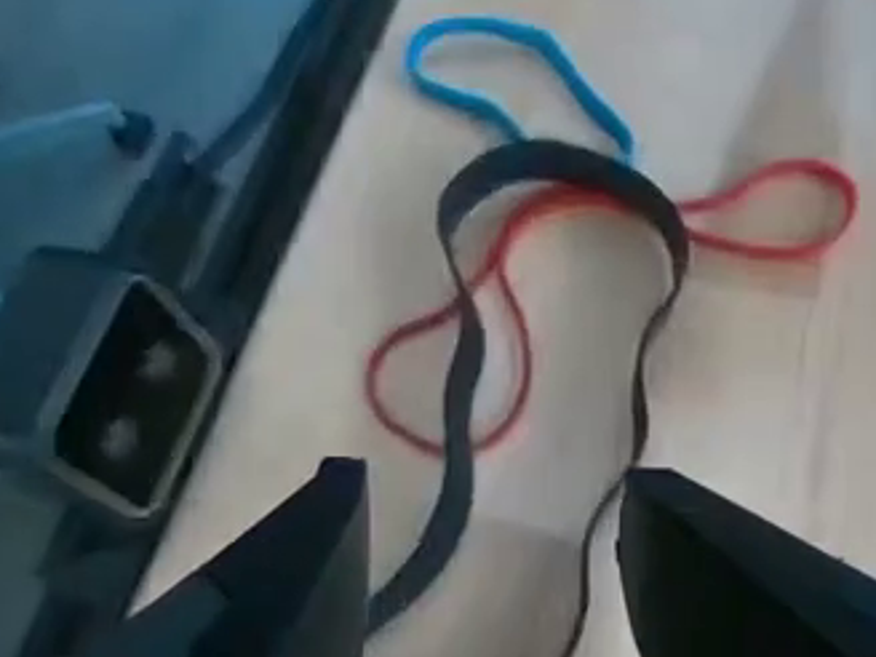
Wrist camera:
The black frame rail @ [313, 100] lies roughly 17.3 cm from the fingertips.
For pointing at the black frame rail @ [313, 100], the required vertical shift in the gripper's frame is up.
